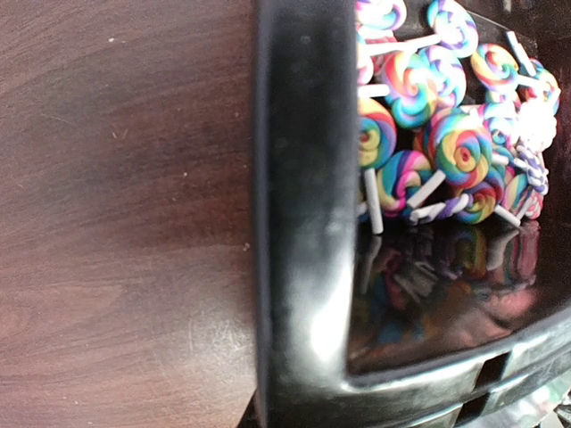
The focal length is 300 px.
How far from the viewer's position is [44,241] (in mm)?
130

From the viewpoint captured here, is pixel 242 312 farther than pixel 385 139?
Yes

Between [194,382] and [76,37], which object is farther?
[194,382]

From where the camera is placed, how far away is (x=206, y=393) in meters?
0.166

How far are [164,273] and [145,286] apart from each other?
1.4 centimetres

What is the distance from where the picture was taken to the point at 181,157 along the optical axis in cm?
14.4

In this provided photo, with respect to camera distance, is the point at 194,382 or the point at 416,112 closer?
the point at 416,112

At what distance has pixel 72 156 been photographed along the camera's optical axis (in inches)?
5.08

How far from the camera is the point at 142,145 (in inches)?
5.44

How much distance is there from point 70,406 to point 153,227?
0.153 metres

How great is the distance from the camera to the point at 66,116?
0.408ft

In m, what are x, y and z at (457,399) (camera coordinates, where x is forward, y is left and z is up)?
(0.062, -0.043, -0.046)

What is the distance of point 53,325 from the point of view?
13.7 cm

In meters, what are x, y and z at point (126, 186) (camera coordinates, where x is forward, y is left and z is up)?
(0.139, 0.087, 0.019)

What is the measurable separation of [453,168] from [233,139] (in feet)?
0.380

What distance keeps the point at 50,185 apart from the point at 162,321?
100 millimetres

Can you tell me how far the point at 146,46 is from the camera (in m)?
0.130

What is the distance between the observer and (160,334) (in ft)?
0.506

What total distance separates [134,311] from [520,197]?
249 mm

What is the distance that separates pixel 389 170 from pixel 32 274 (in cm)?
21.2

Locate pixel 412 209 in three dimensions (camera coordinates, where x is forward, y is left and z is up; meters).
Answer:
(0.152, -0.064, 0.007)
